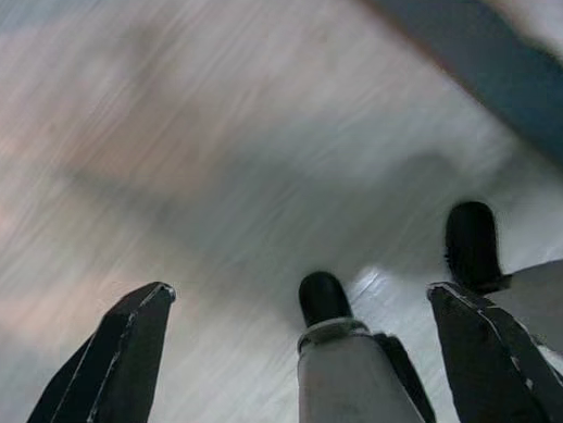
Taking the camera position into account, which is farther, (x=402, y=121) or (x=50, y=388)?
(x=402, y=121)

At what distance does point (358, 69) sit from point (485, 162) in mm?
211

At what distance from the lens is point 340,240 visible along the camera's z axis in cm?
59.9

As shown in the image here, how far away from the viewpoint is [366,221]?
597 mm

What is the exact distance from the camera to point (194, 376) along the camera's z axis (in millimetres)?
607

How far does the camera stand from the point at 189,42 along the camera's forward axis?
0.591 m

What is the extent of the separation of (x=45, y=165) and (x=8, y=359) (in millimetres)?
285

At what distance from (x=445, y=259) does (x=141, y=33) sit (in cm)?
51.0

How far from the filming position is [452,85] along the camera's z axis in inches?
23.15

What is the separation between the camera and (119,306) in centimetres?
9.2

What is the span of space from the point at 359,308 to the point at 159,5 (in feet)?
1.602

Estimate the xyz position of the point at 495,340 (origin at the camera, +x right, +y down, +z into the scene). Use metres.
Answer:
(0.040, 0.024, 0.082)

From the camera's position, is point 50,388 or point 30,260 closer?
point 50,388

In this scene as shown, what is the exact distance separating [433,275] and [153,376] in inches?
22.25

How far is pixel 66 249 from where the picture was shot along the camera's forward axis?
606 mm

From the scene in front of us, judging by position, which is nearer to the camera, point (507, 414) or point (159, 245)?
point (507, 414)

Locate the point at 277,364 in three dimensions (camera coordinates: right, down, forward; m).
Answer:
(-0.005, 0.214, 0.606)

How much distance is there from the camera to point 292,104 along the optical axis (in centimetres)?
59.3

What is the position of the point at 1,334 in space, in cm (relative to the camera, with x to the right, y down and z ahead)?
(-40.2, 17.7, 61.3)

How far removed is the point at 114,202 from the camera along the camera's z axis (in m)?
0.603

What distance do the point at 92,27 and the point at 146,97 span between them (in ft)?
0.383
